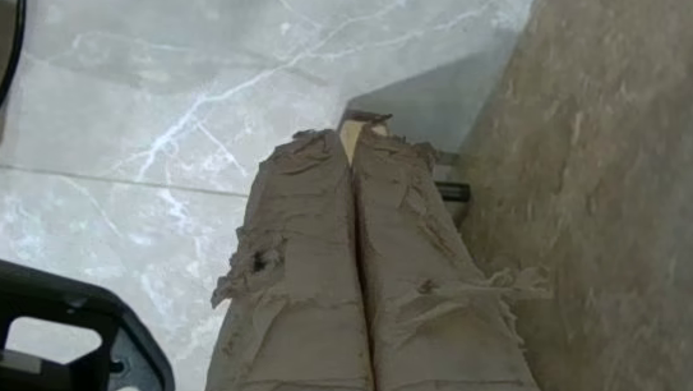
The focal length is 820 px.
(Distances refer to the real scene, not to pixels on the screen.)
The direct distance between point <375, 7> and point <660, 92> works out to 254 mm.
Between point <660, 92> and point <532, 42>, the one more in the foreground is point <660, 92>.
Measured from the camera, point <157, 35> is 697 mm away.
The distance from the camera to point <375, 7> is 702 mm.
